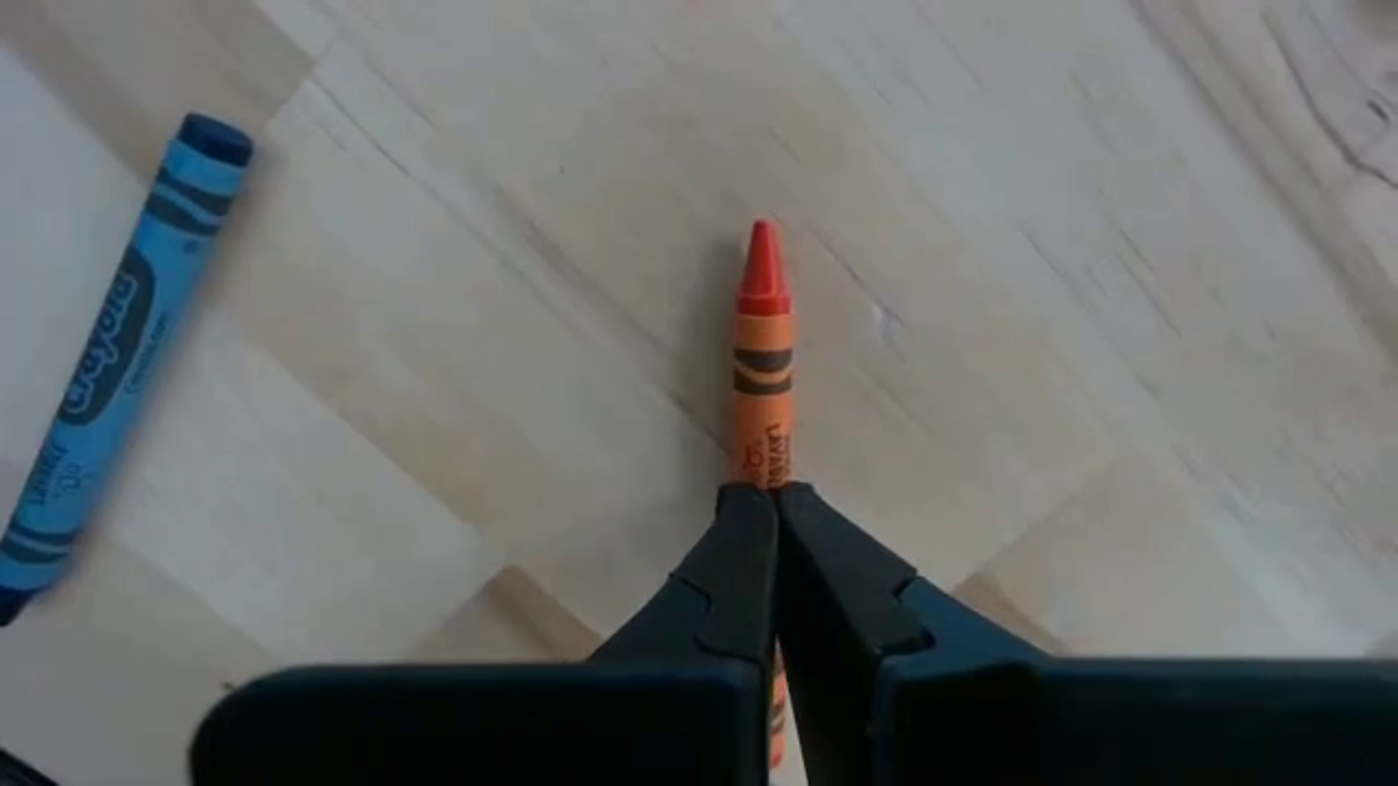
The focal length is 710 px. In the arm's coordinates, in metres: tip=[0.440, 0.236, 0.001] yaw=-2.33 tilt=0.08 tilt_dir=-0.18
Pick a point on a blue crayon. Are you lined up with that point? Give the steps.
Blue crayon: at (110, 372)
Going straight down, the gripper lands at: (778, 499)
Offset right in the image ≈ -0.095 m
Offset up in the image ≈ 0.023 m
Image right, in the arm's axes = (cos(yaw), sin(yaw)) = (cos(-2.33), sin(-2.33)) = (-0.688, -0.725)
Image up, in the arm's axes = (-sin(yaw), cos(yaw)) = (0.725, -0.688)
Move = offset right × image right + offset up × image up = -0.095 × (-0.688, -0.725) + 0.023 × (0.725, -0.688) = (0.082, 0.053) m
New position = tip + move = (0.440, 0.236) + (0.082, 0.053) = (0.522, 0.289) m
Distance to move = √(0.082² + 0.053²) = 0.098 m
Lined up (within 0.02 m)? 0.098 ≥ 0.02, so no
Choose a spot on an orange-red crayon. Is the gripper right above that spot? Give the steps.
Orange-red crayon: at (759, 372)
Going straight down, the gripper lands at: (778, 499)
Offset right in the image ≈ -0.004 m
Offset up in the image ≈ 0.023 m
Image right, in the arm's axes = (cos(yaw), sin(yaw)) = (cos(-2.33), sin(-2.33)) = (-0.688, -0.725)
Image up, in the arm's axes = (-sin(yaw), cos(yaw)) = (0.725, -0.688)
Move = offset right × image right + offset up × image up = -0.004 × (-0.688, -0.725) + 0.023 × (0.725, -0.688) = (0.019, -0.013) m
New position = tip + move = (0.440, 0.236) + (0.019, -0.013) = (0.459, 0.223) m
Distance to move = √(0.019² + (-0.013)²) = 0.023 m
Lined up (within 0.02 m)? 0.023 ≥ 0.02, so no
